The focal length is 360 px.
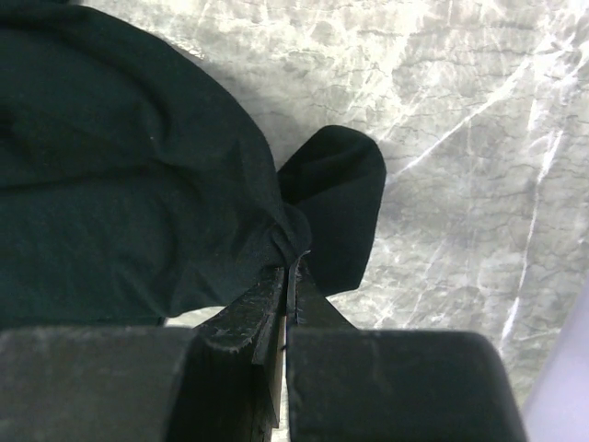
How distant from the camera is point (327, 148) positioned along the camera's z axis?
0.21 metres

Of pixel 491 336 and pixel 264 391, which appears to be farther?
pixel 491 336

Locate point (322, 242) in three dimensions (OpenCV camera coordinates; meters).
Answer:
(0.011, 0.012, 0.189)

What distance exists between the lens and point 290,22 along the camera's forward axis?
0.19m

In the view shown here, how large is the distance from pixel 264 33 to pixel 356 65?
53 millimetres

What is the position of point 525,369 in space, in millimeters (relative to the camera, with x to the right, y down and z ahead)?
(163, 110, 261)

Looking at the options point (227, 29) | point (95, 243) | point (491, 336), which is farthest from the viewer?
point (491, 336)

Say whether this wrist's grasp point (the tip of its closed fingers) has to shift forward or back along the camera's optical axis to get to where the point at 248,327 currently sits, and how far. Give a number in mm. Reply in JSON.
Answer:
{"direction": "back", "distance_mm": 72}

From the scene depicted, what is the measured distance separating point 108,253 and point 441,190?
209mm

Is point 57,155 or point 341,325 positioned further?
point 57,155

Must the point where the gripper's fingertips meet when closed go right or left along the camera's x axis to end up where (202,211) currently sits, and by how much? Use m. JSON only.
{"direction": "left", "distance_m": 0.054}

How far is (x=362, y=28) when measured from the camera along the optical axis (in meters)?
0.19

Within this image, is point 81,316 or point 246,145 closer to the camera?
point 246,145

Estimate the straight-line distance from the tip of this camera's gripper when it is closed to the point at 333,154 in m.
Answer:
0.08

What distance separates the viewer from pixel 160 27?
0.19m

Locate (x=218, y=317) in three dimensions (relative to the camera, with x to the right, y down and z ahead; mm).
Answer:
(-20, 23, 85)

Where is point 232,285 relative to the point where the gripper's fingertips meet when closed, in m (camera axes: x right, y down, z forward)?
(-0.037, 0.022, 0.072)

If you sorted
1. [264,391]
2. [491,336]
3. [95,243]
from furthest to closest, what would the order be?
[491,336], [95,243], [264,391]

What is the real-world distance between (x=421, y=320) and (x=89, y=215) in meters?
0.22

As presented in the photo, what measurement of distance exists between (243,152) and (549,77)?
0.581 feet

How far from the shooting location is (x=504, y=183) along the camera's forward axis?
22.0 centimetres

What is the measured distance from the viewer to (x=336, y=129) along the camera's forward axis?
0.21 m

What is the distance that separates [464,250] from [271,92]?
0.15 metres

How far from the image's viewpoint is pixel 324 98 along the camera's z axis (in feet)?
0.67

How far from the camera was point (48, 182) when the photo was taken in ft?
0.69

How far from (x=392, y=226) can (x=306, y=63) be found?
0.11 m

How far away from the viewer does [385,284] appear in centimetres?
23.9
